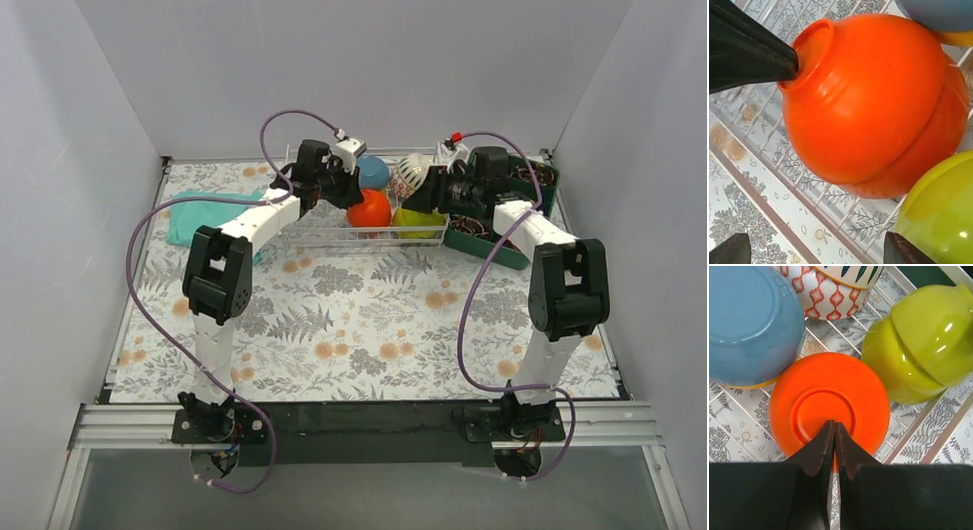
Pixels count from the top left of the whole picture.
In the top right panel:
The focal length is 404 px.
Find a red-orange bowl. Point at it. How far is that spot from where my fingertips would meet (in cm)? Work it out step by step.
Where the fingertips would meet: at (816, 242), depth: about 14.9 cm
Red-orange bowl: at (870, 106), depth: about 21.0 cm
Ahead = object depth - fingertip depth = 21.0 - 14.9 = 6.1 cm
Right of the fingertips: about 2.8 cm
Down from the fingertips: about -6.3 cm
Distance = sqrt(ahead^2 + right^2 + down^2) = sqrt(6.1^2 + 2.8^2 + (-6.3)^2) = 9.2 cm
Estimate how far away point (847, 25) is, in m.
0.221
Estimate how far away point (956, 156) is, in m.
0.193
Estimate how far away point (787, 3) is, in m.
0.428
